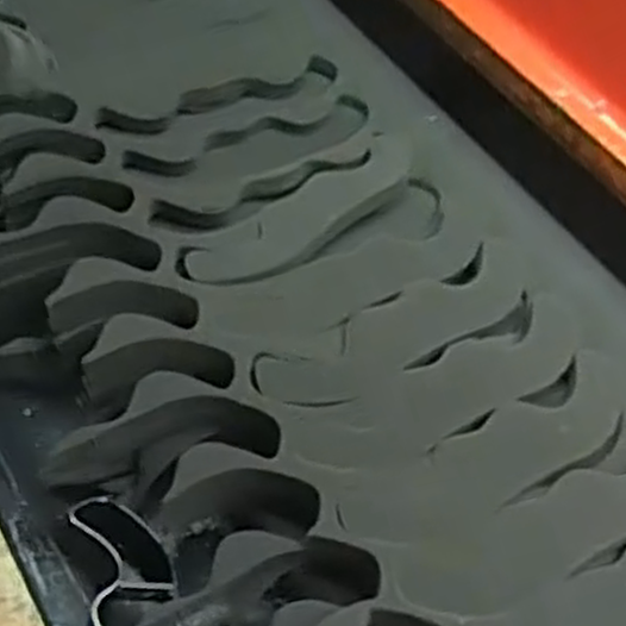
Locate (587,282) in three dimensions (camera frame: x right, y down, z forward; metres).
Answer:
(0.185, -0.019, 0.664)

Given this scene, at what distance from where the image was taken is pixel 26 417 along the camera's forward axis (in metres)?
0.620

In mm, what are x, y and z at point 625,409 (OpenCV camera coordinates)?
(189, 60, 587)

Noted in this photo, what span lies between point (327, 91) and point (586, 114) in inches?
8.13

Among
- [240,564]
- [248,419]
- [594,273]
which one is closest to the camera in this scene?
[240,564]

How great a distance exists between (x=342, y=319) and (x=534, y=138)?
0.222 metres

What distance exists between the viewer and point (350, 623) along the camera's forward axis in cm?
47.8

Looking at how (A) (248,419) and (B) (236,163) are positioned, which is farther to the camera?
(B) (236,163)

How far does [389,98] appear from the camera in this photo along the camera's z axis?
0.784 metres

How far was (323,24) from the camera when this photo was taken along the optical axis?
2.736 ft

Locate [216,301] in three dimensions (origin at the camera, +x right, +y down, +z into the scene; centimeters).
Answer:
(-6.3, -0.6, 61.2)

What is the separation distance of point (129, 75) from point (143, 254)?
0.577 ft

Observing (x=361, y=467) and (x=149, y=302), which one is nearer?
(x=361, y=467)

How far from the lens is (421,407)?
571 millimetres

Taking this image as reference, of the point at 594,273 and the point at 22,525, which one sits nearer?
the point at 22,525

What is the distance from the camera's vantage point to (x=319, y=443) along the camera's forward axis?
54.6cm

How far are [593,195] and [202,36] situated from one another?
0.333 meters

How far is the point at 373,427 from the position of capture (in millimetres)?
560

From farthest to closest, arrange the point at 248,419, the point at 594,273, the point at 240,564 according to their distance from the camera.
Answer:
the point at 594,273 → the point at 248,419 → the point at 240,564

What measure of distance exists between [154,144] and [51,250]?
131mm

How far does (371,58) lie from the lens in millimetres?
806

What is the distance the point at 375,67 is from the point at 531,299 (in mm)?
265

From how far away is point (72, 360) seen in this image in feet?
2.068
